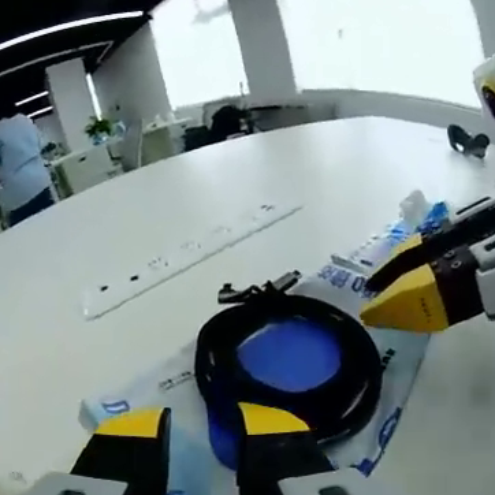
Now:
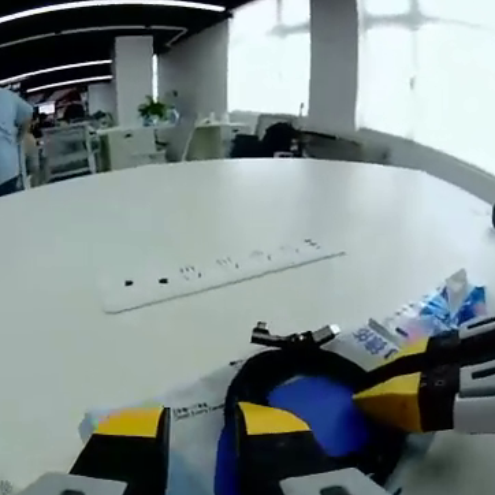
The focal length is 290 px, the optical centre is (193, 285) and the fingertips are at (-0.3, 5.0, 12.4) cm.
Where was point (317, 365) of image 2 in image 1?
[285, 309]
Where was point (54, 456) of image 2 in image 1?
[58, 447]
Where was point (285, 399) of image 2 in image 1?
[257, 351]
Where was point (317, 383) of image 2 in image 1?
[287, 328]
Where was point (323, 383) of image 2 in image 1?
[292, 327]
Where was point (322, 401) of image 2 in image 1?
[293, 345]
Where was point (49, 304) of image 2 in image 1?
[37, 325]
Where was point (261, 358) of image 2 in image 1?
[226, 315]
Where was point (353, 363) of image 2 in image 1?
[320, 300]
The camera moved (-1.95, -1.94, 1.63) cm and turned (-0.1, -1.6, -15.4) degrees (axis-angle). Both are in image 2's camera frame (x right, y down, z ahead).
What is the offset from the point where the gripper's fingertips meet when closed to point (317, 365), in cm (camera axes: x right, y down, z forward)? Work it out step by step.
Match in image 1: (285, 309)
Lens distortion: too large to triangulate
Depth by eye: about 17.4 cm
Right of the camera: about 8.2 cm
Down from the camera: about 5.3 cm
From the fingertips = (right, down, depth) - fingertips = (8.2, 5.3, 17.4) - (-0.3, 5.0, 12.4) = (8.5, 0.3, 5.0) cm
Between the fingers? no
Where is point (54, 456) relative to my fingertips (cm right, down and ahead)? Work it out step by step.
Match in image 1: (58, 447)
Lens distortion: too large to triangulate
Depth by eye: about 13.3 cm
Right of the camera: about -8.1 cm
Down from the camera: about 9.9 cm
From the fingertips = (right, down, depth) - fingertips = (-8.1, 9.9, 13.3) - (-0.3, 5.0, 12.4) = (-7.8, 4.9, 0.9) cm
Between the fingers? no
